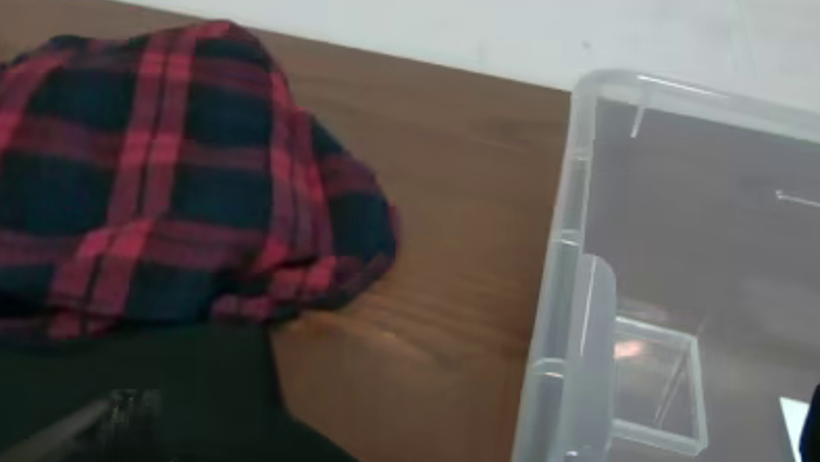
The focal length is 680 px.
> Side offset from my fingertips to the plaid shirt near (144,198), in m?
Something like 0.153m to the left.
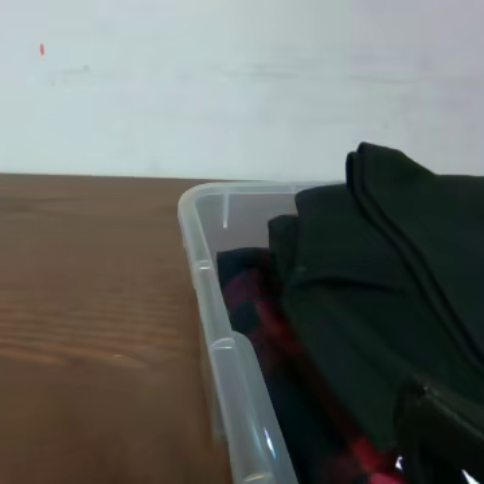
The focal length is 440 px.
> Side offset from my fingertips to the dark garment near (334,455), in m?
Something like 0.060m to the right.
